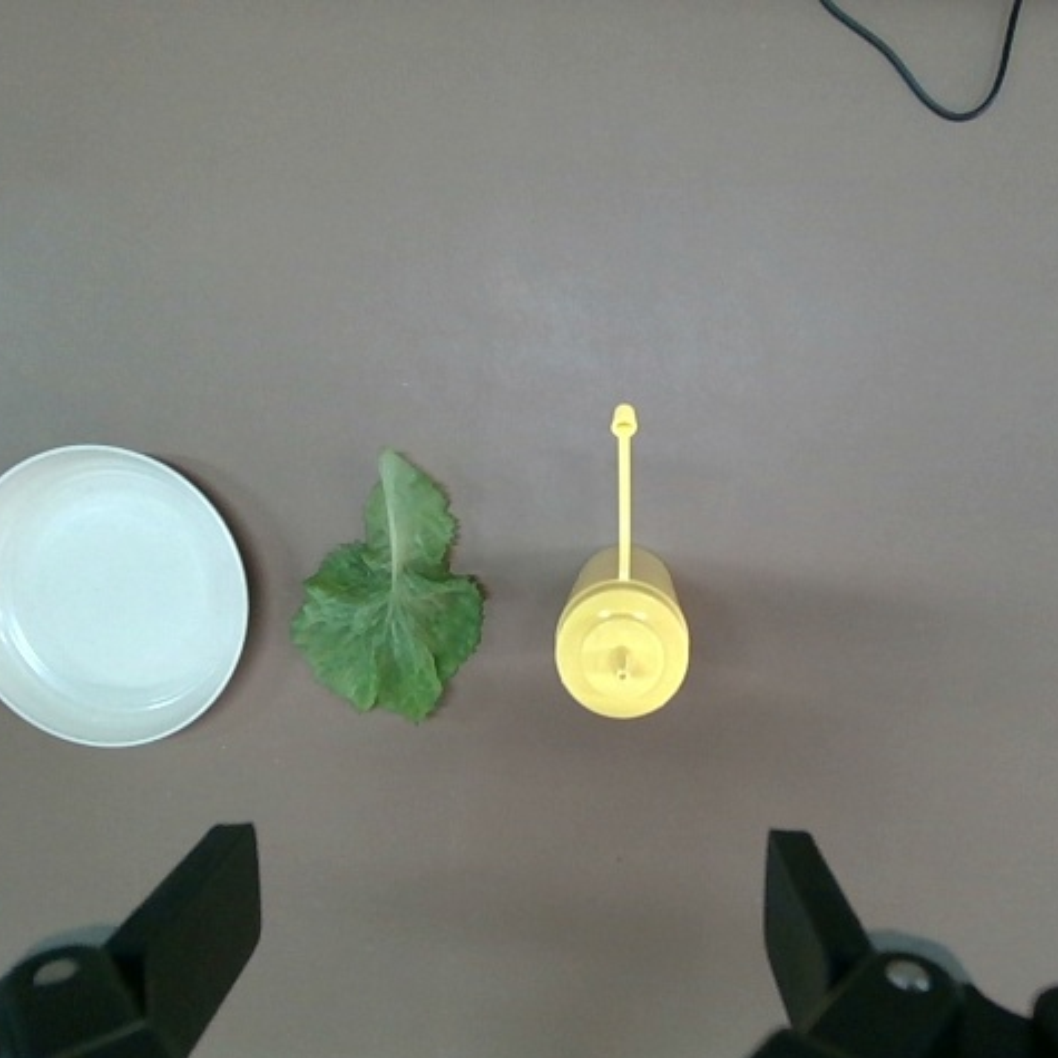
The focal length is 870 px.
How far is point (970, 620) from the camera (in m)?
0.544
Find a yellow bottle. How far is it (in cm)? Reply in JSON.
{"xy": [624, 640], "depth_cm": 38.8}
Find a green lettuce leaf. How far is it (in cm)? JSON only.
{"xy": [386, 624], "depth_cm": 55.1}
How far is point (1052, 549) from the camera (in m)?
0.537
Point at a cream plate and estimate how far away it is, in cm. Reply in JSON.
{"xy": [99, 578], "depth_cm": 57.2}
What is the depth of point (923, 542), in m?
0.541
